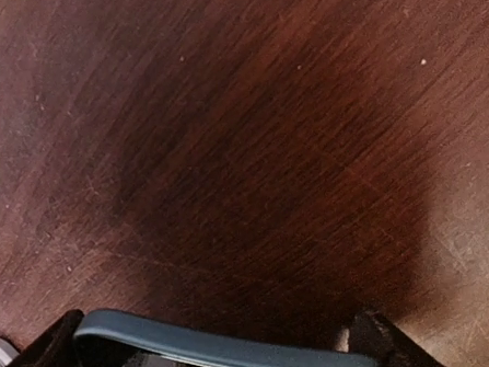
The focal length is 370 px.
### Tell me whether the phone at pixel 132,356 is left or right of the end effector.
left

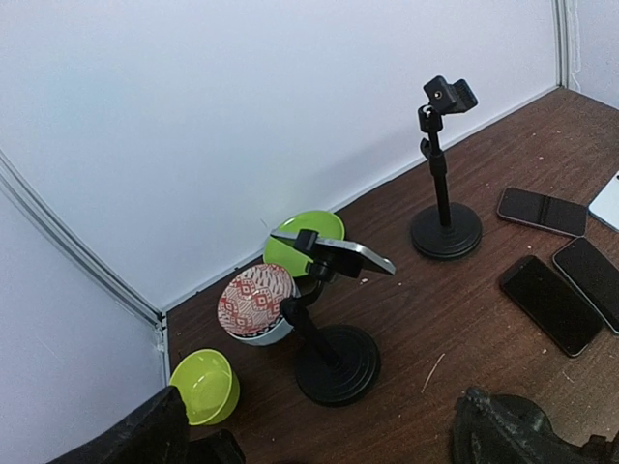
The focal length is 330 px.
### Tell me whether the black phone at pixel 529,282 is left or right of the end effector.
right

